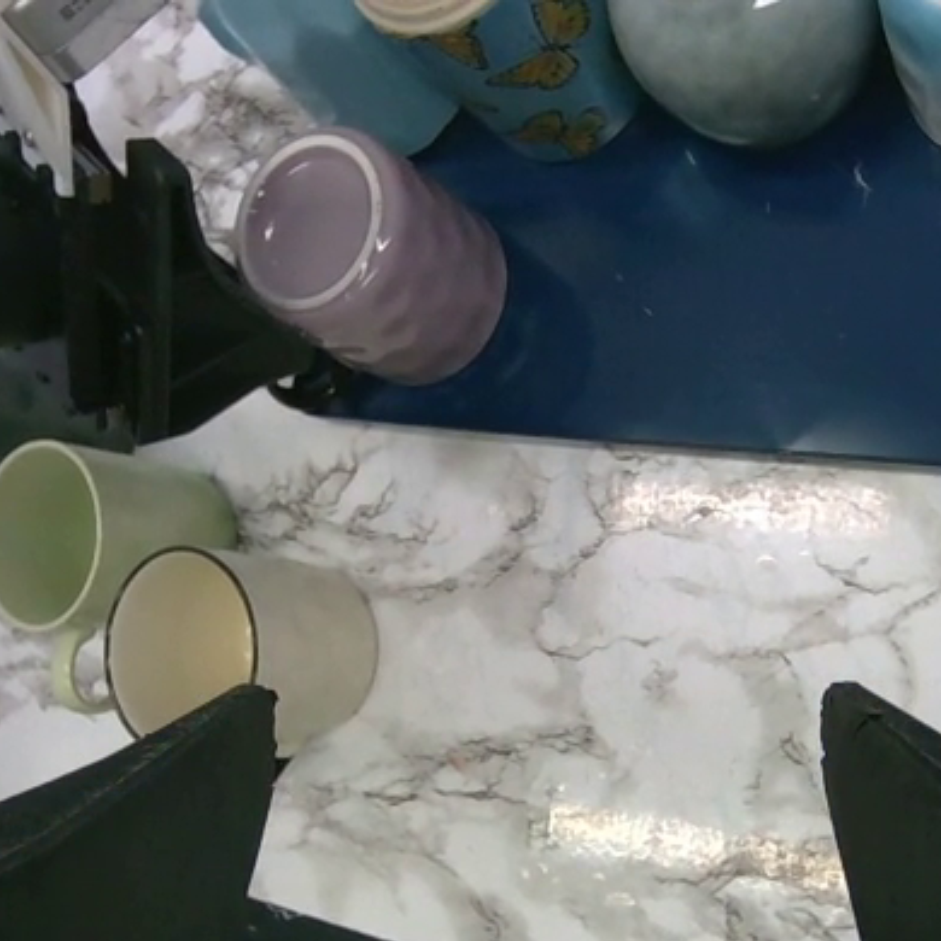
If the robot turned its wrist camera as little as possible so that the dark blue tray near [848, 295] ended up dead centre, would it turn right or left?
Right.

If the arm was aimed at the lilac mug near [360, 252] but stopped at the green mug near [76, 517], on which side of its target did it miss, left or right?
Left.

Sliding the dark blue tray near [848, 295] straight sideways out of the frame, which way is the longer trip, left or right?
Left.

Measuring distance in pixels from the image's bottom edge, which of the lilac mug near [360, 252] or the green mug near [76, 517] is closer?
The green mug.

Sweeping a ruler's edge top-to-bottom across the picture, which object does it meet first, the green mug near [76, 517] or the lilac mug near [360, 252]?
The lilac mug.

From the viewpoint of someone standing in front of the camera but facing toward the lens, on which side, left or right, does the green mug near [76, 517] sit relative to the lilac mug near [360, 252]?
Right.

